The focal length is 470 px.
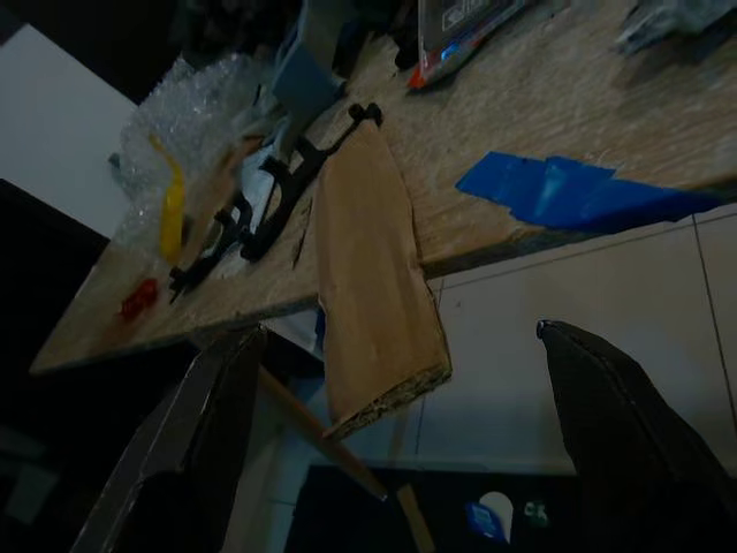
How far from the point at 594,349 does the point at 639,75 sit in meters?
0.10

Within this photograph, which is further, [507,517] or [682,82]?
[507,517]

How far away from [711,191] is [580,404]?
0.06m

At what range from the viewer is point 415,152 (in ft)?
0.70

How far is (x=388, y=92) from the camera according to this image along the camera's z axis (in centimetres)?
27.1

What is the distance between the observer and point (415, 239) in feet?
0.57

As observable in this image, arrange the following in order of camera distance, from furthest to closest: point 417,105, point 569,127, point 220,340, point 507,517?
point 507,517 > point 417,105 > point 569,127 > point 220,340

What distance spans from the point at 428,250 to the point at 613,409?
9.7 cm

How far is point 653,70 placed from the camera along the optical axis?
0.454ft

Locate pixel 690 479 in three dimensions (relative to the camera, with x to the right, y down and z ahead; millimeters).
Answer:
(45, 29, 65)

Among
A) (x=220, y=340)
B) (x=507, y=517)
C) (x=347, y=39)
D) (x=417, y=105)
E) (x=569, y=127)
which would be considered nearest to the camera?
(x=220, y=340)

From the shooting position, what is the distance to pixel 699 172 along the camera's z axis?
0.369 ft

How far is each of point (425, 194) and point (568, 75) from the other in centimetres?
6.6

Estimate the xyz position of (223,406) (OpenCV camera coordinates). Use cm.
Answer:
(-2.4, 2.3, 7.8)

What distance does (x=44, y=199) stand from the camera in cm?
96.4

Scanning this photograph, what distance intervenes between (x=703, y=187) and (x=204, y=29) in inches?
15.34

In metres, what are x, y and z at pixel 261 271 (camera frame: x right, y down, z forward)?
(-0.060, 0.002, 0.266)

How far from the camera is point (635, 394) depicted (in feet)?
0.25

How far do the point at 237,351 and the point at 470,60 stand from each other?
0.19 meters

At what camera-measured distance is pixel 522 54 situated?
0.635 feet

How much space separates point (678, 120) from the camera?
124 millimetres

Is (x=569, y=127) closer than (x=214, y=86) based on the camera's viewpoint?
Yes

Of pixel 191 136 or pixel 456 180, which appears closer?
pixel 456 180
